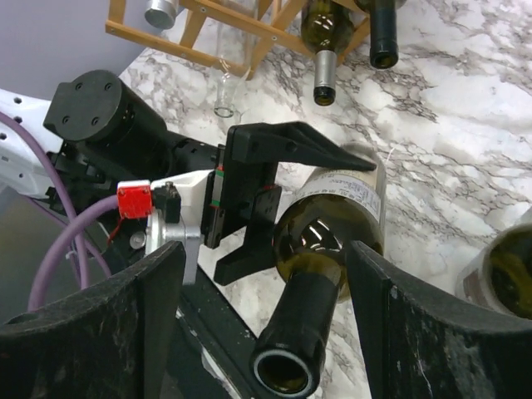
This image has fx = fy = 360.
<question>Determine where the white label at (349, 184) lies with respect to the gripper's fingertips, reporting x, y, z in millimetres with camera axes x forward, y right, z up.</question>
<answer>[102, 54, 31]</answer>
